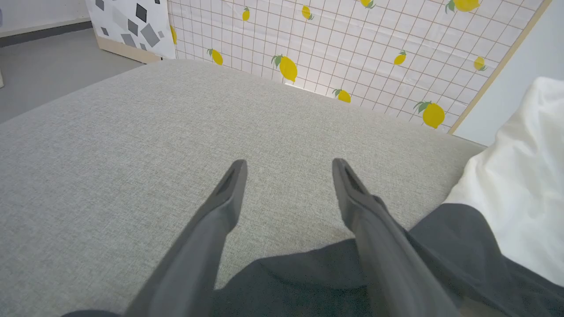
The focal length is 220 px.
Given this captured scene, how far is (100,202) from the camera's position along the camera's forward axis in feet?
0.576

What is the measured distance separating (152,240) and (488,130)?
4.018 ft

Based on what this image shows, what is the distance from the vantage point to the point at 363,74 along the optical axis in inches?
31.01

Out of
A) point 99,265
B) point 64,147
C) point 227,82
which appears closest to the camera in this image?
point 99,265

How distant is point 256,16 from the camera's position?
799mm

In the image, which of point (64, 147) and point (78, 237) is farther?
point (64, 147)

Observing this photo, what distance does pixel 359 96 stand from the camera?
32.96 inches

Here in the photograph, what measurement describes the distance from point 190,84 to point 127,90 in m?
0.087

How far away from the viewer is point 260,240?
170 millimetres

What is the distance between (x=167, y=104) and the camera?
0.968ft

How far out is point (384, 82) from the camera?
77.9cm

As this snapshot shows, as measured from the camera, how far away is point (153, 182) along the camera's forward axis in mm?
198

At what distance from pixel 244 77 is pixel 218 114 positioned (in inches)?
5.55

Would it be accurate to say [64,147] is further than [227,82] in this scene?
No

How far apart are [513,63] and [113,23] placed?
1697 mm

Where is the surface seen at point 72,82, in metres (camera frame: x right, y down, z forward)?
(-0.912, -0.300, 0.921)

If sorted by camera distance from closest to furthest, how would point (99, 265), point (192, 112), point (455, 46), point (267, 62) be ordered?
1. point (99, 265)
2. point (192, 112)
3. point (455, 46)
4. point (267, 62)

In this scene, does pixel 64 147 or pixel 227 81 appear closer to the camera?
pixel 64 147

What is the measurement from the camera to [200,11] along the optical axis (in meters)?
0.860

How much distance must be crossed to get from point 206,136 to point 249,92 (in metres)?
0.131

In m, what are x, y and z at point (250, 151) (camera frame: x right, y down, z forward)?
(-0.033, 0.000, 0.244)

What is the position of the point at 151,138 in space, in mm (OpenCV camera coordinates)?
(-143, -14, 240)

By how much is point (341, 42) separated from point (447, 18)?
30.9 cm
